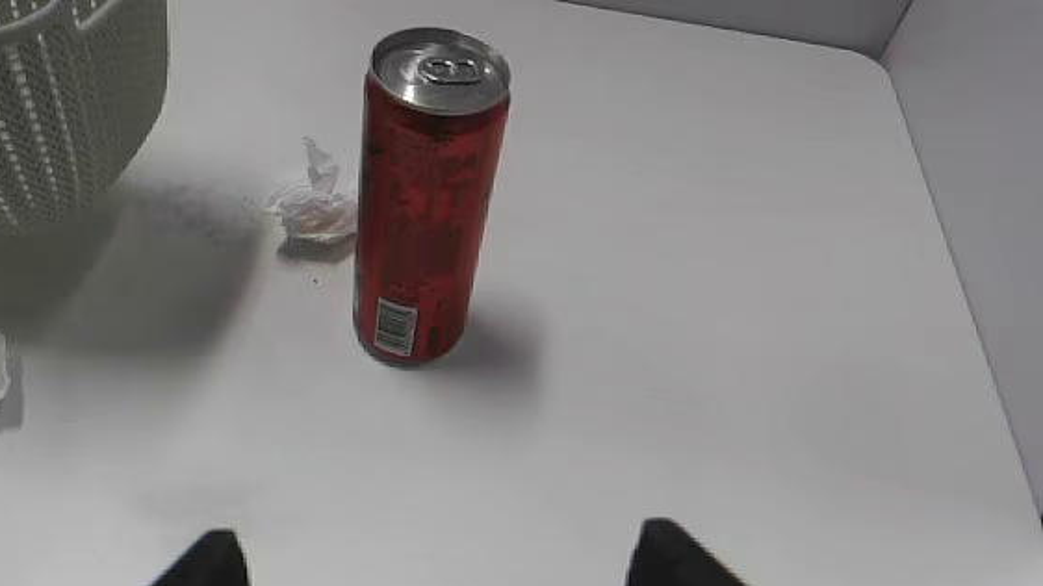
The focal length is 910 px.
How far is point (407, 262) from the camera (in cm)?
38.8
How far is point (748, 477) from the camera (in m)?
0.428
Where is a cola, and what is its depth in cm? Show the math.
Position in the image: (427, 195)
Edges: (358, 193), (489, 201)
Apparent span = √((489 − 358)² + (201 − 193)²) = 131 px
True span ≈ 5.5 cm
Depth = focal length × true span ÷ apparent span = 910 × 5.5 ÷ 131 = 38.2 cm
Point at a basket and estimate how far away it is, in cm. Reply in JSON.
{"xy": [6, 95], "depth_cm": 32.8}
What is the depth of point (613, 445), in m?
0.429
